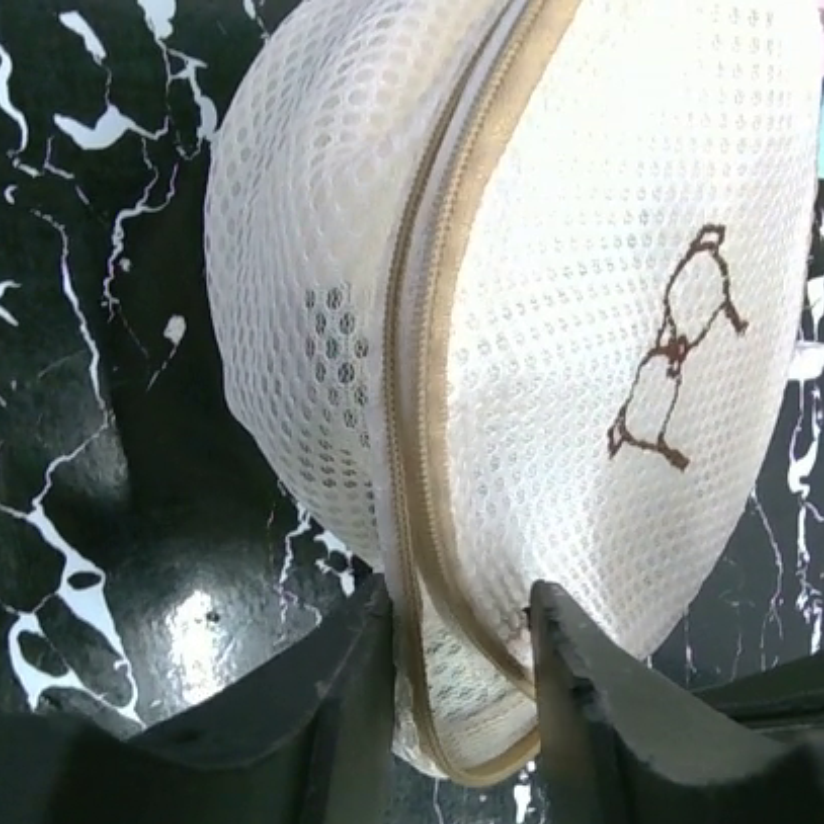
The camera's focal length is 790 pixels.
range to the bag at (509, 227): 13 cm.
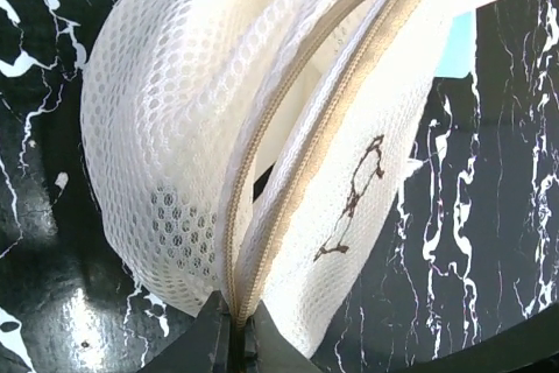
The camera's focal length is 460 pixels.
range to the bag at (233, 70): 12 cm.
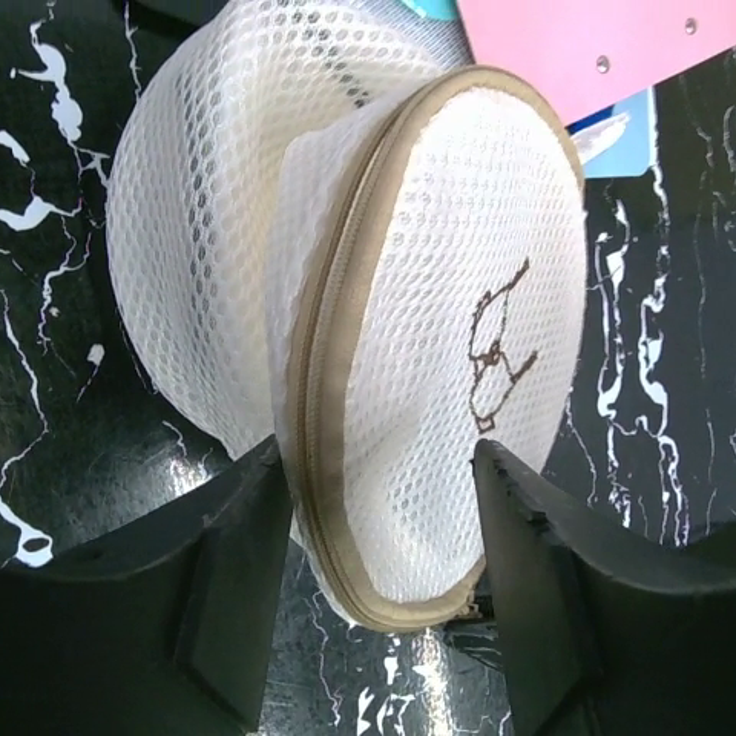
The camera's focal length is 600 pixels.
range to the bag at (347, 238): 13 cm.
